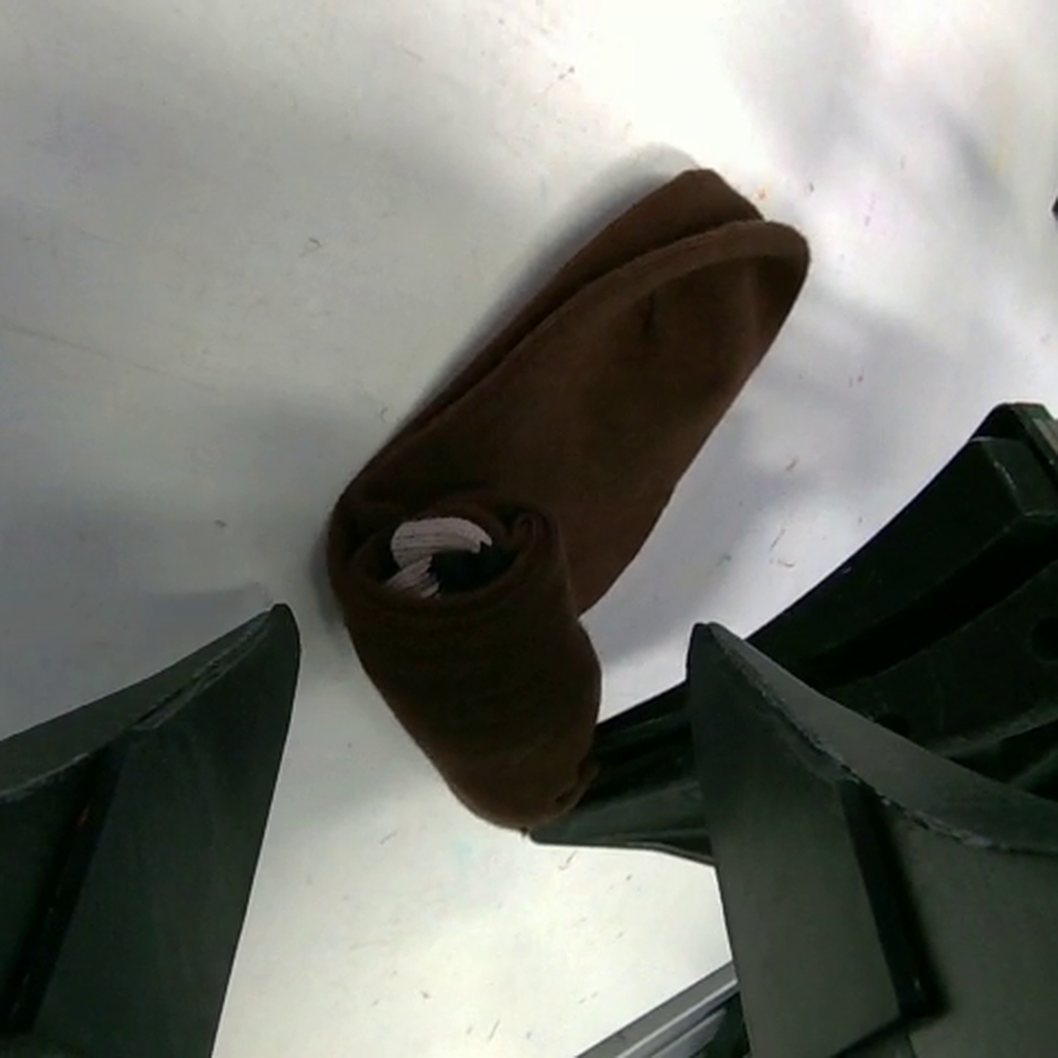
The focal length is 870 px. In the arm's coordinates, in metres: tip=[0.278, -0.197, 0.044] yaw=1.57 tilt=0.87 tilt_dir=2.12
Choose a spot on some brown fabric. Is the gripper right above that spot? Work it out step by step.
Brown fabric: at (560, 441)
Going straight down, the gripper lands at: (453, 614)
Offset right in the picture ≈ 0.046 m
Offset up in the picture ≈ 0.016 m
Picture right, in the arm's axes = (cos(yaw), sin(yaw)) = (cos(1.57), sin(1.57)) = (0.001, 1.000)
Picture up, in the arm's axes = (-sin(yaw), cos(yaw)) = (-1.000, 0.001)
Move = offset right · picture right + offset up · picture up = 0.046 · (0.001, 1.000) + 0.016 · (-1.000, 0.001) = (-0.016, 0.046) m
Target = tip + move = (0.278, -0.197) + (-0.016, 0.046) = (0.262, -0.151) m
Length of the move = √((-0.016)² + 0.046²) = 0.049 m
Lined up (within 0.02 m)? 0.049 ≥ 0.02, so no
